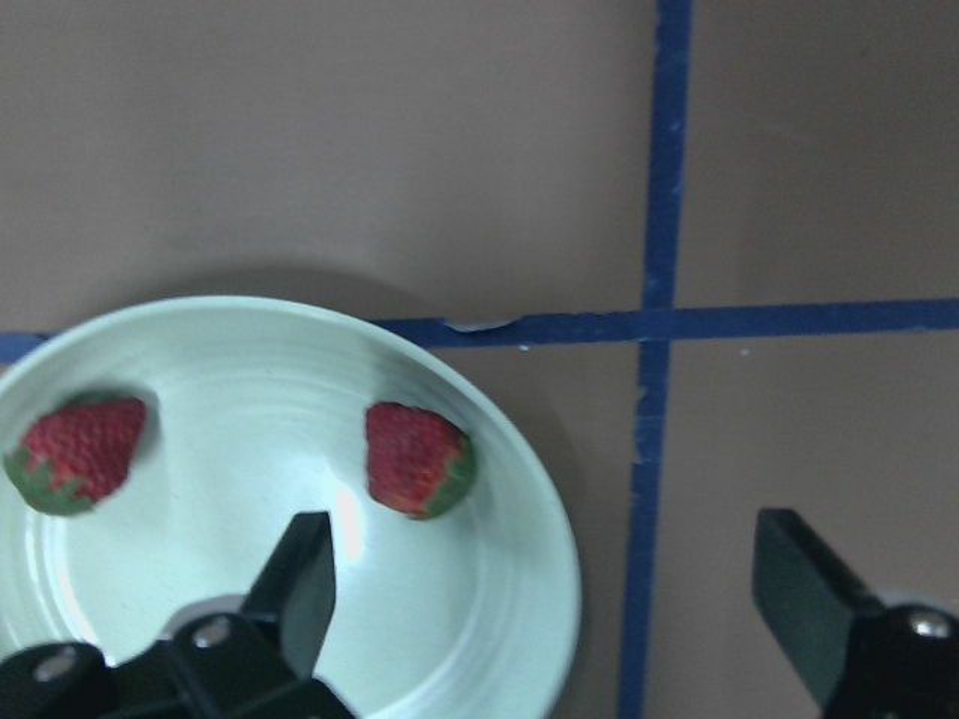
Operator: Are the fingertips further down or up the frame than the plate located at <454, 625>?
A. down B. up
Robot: B
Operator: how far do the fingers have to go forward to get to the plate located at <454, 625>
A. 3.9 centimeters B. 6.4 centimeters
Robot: B
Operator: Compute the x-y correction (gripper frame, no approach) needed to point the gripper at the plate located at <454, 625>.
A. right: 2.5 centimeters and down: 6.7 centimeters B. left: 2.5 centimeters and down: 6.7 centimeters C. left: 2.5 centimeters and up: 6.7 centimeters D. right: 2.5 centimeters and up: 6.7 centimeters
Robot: B
